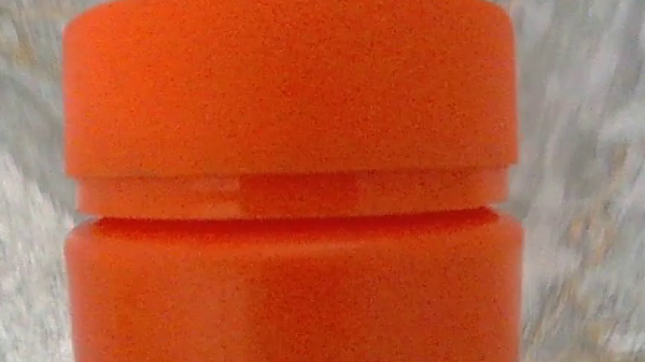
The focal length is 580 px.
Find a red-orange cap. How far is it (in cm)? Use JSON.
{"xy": [276, 94], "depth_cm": 4.5}
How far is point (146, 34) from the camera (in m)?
0.046
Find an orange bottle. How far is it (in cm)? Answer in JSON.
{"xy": [292, 146], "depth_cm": 4.5}
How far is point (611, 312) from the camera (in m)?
0.128
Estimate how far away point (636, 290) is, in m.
0.126
